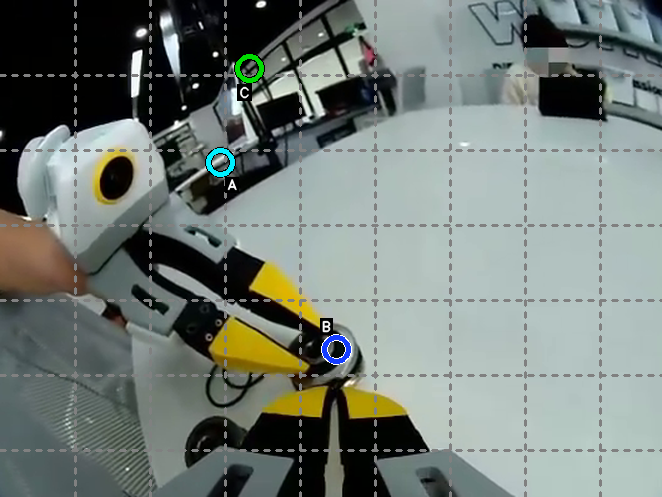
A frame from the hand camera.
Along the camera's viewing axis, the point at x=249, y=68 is 134in out.
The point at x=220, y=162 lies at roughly 24in from the camera.
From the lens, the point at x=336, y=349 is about 5in away.
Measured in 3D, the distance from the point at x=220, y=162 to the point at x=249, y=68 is 158in.
